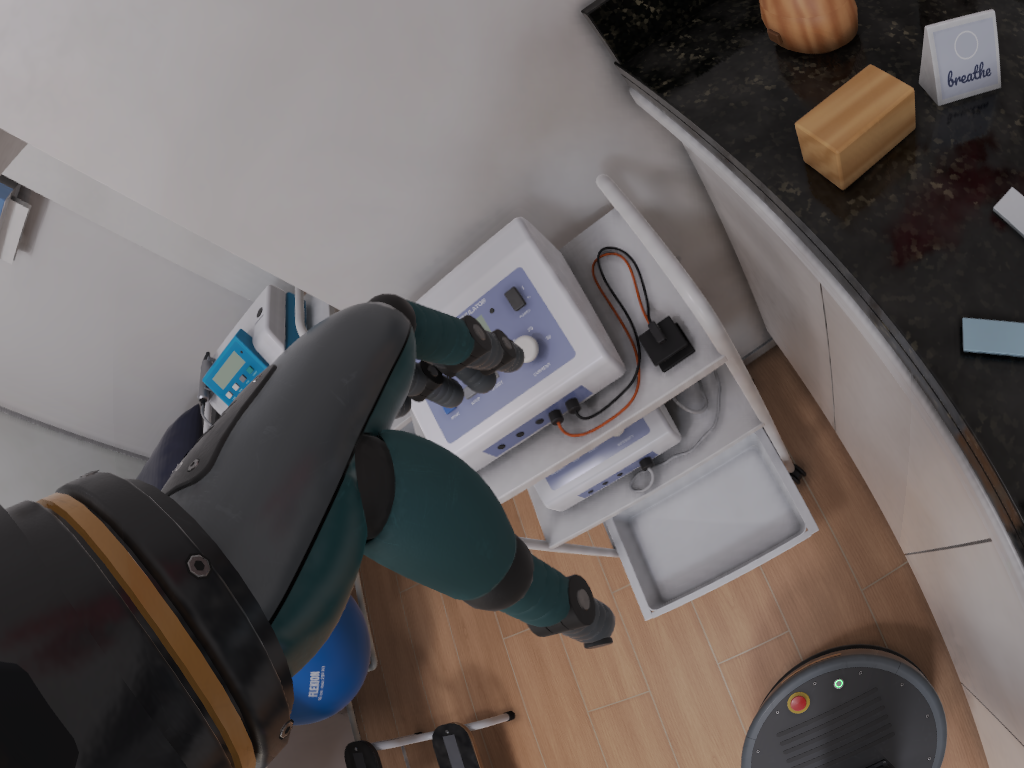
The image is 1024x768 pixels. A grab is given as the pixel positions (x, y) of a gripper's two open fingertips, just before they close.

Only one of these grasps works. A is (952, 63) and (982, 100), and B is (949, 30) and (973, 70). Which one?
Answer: B

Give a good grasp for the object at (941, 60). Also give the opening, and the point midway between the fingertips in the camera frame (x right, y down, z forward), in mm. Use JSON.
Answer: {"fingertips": [[918, 53], [1001, 42]], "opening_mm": 90, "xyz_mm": [375, -281, 236]}

